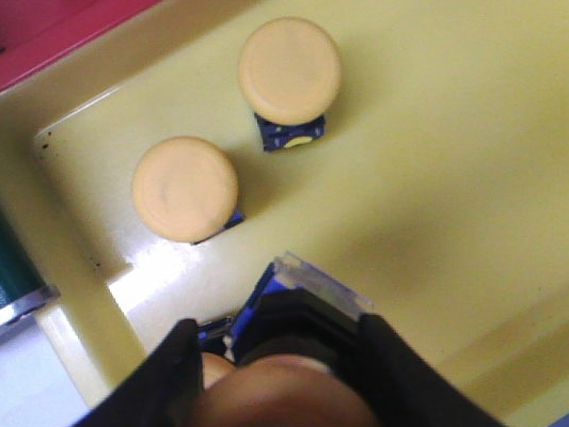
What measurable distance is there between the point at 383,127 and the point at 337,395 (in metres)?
0.202

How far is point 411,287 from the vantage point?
0.877 ft

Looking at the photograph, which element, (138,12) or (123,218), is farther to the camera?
(123,218)

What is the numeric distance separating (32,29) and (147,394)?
242 millimetres

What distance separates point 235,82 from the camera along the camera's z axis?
0.876 ft

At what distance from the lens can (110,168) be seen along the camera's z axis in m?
0.263

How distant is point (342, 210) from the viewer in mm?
267

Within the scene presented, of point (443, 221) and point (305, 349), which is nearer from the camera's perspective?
point (305, 349)

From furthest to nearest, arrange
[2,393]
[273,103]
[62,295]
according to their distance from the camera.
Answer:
[2,393], [62,295], [273,103]

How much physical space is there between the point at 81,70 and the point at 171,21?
4.7 centimetres

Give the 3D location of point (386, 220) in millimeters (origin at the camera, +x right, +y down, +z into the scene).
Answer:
(52, 4, 268)

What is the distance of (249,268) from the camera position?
264mm

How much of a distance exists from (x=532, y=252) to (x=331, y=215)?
0.103 metres

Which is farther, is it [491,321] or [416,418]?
[491,321]

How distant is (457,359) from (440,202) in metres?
0.079

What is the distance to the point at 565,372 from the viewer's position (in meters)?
0.240

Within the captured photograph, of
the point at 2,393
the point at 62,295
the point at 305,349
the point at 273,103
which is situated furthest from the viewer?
the point at 2,393

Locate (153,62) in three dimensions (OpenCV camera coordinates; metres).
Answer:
(-0.065, -0.075, 0.263)

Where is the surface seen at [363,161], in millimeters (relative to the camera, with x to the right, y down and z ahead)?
(40, -26, 269)

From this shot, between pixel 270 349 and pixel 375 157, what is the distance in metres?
0.180

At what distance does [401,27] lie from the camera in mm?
272

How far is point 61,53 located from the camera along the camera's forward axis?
23.4 cm

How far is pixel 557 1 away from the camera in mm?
276
